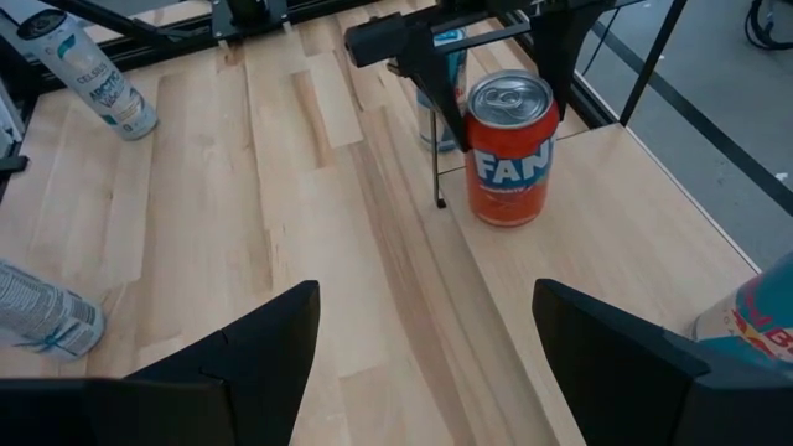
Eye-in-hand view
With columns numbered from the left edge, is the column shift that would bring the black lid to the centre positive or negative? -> Positive.
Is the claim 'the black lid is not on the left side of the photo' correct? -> No.
